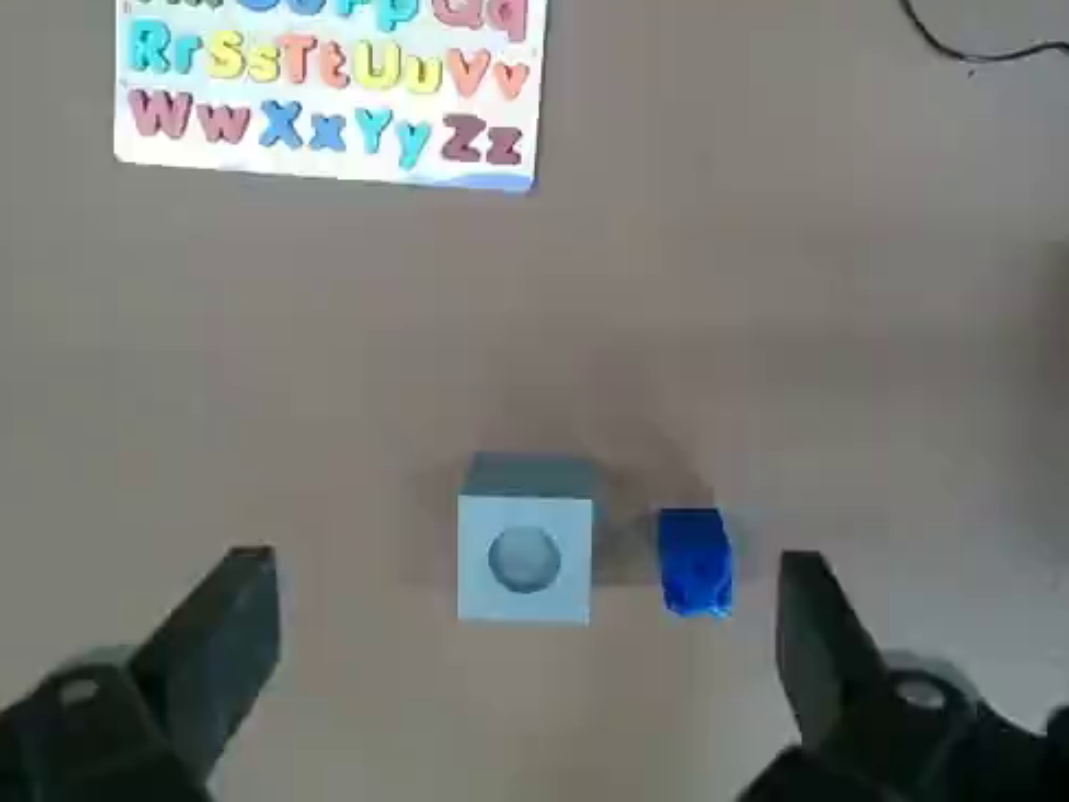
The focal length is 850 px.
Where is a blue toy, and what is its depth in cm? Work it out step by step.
Location: (693, 544)
Edge pixels: (660, 563), (732, 563)
Size in pixels = 732 − 660 = 72 px
Actual size ≈ 4.9 cm
Depth = focal length × actual size / size in pixels = 850 × 4.9 / 72 = 57.8 cm
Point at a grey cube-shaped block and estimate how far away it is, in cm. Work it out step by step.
Location: (522, 505)
Edge pixels: (522, 621), (528, 457)
Size in pixels = √((528 − 522)² + (621 − 457)²) = 164 px
Actual size ≈ 11.4 cm
Depth = focal length × actual size / size in pixels = 850 × 11.4 / 164 = 59.1 cm
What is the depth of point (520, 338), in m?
0.630
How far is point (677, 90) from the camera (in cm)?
60.0
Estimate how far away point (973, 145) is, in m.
0.603
